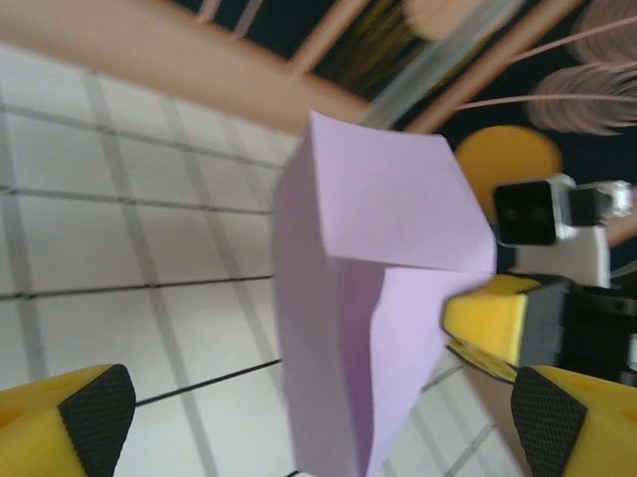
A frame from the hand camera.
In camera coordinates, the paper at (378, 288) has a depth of 17.1 cm.
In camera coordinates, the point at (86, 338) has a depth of 30.0 cm.
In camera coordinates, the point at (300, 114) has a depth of 74.9 cm.
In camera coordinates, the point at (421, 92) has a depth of 79.8 cm.
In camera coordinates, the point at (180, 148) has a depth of 50.8 cm.
